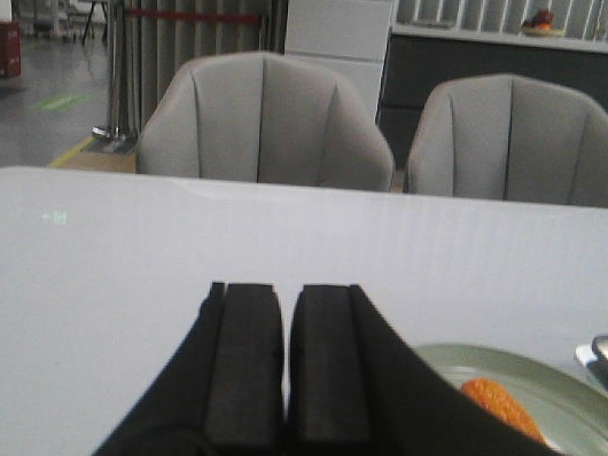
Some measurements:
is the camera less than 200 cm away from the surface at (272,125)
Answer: yes
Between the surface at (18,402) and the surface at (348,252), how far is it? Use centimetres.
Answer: 38.2 cm
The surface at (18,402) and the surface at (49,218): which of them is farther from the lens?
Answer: the surface at (49,218)
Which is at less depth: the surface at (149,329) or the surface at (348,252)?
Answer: the surface at (149,329)
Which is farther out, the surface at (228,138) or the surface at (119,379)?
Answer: the surface at (228,138)
